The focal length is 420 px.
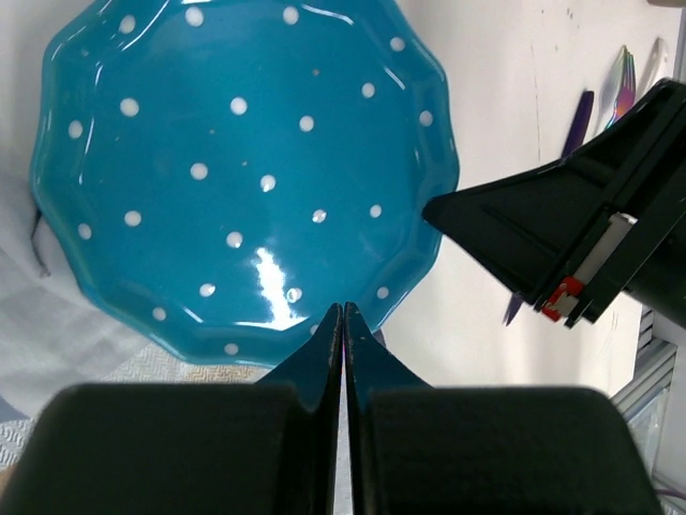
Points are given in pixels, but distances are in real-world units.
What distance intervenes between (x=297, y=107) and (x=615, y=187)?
0.465ft

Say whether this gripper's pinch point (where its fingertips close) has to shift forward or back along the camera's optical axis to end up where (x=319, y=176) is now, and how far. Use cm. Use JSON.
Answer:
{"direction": "forward", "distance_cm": 6.8}

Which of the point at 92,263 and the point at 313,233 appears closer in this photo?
the point at 92,263

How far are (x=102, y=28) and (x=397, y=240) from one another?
0.166 metres

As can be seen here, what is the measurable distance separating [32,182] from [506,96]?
29.8cm

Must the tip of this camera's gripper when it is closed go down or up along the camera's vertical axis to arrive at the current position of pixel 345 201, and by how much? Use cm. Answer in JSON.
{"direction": "up", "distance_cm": 4.7}

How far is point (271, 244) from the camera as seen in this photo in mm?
218

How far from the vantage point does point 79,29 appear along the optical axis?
0.164 metres

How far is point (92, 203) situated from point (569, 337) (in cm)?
46.0

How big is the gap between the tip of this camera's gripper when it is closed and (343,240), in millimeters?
84

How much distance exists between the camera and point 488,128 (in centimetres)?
30.7

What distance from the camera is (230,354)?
208 mm

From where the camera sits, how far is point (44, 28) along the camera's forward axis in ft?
0.539

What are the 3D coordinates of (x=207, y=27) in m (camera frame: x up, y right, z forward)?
(0.098, -0.059, 0.179)

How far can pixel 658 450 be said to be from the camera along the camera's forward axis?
70.7 cm

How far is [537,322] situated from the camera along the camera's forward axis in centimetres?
40.8

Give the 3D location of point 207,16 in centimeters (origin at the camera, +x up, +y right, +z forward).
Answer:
(10.2, -5.9, 17.8)

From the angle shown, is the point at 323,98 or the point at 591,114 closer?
the point at 323,98

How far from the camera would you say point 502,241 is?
0.196 m

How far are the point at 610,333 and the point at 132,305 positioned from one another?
52.9 cm

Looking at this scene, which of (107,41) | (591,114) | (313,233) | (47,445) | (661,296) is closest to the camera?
(47,445)

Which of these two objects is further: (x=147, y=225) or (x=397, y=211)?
(x=397, y=211)

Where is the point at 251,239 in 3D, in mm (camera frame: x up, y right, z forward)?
(8, -48, 214)

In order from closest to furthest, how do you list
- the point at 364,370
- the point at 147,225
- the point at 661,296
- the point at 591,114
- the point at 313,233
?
the point at 364,370, the point at 661,296, the point at 147,225, the point at 313,233, the point at 591,114

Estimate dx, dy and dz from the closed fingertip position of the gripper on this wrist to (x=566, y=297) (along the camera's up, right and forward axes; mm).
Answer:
(1, 89, 15)

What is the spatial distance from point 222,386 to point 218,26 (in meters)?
0.188

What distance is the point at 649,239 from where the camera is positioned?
142mm
